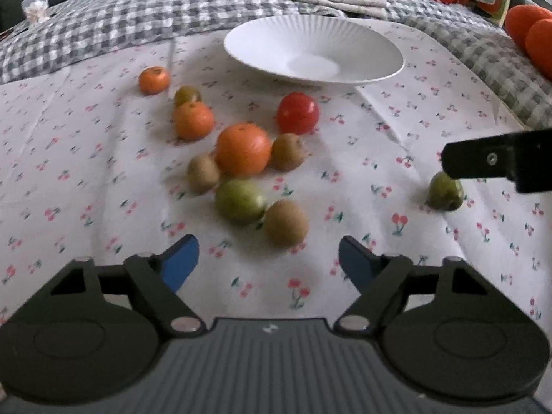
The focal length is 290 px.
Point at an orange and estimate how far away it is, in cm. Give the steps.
Location: (244, 145)
Opposite edges: (216, 146), (270, 152)
Span in pixels = sqrt((270 - 216)^2 + (152 - 146)^2) = 54 px
True span ≈ 4.0 cm
Distance = focal length * true span / span in pixels = 290 * 4.0 / 54 = 21.5 cm
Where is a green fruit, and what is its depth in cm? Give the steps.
Location: (240, 199)
Opposite edges: (215, 201), (265, 201)
Span in pixels = 265 - 215 = 50 px
True span ≈ 3.2 cm
Distance = focal length * true span / span in pixels = 290 * 3.2 / 50 = 18.6 cm
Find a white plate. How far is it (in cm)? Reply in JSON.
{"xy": [302, 48], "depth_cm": 36.9}
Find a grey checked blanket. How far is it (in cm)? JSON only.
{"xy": [112, 19], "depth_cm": 39.4}
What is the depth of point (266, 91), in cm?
30.7
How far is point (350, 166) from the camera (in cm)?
22.6
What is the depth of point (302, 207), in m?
0.199
